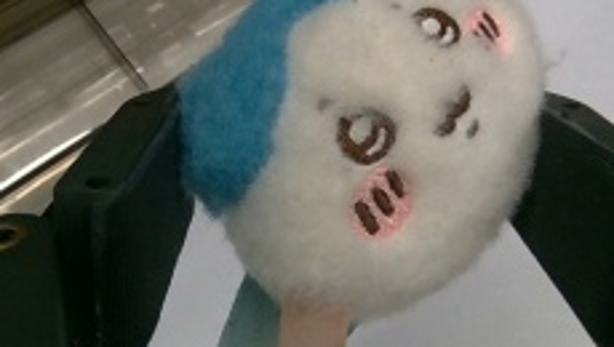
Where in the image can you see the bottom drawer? Not visible.
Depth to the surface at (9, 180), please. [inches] 8.1 inches.
